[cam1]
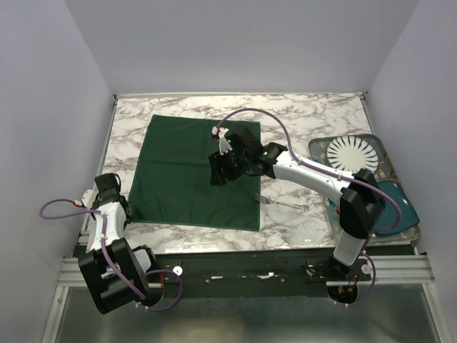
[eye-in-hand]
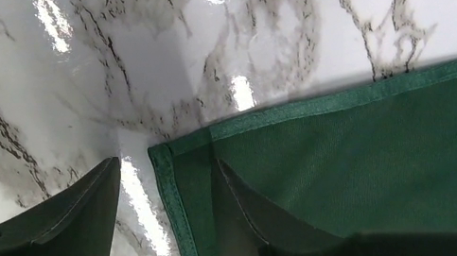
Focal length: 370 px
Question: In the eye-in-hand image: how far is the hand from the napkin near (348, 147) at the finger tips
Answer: 8.1 cm

